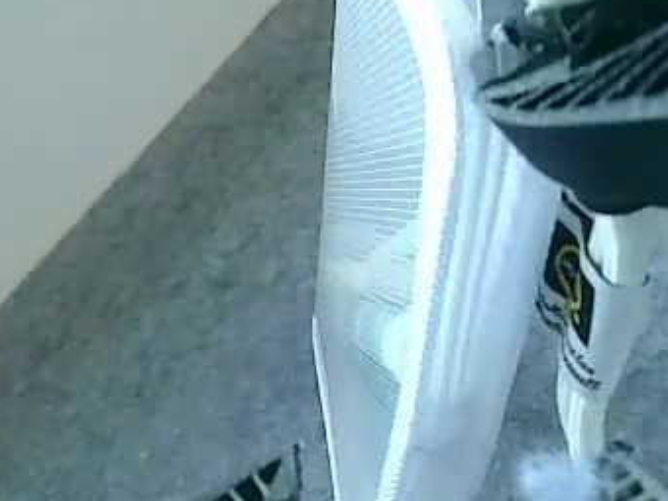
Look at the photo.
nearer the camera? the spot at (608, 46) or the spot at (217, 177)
the spot at (608, 46)
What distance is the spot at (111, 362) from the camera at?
427 millimetres
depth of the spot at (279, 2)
536 millimetres
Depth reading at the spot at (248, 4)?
527 millimetres
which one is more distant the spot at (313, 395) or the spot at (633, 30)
the spot at (313, 395)
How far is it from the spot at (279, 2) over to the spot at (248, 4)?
20 millimetres
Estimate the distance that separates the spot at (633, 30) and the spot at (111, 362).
363 millimetres
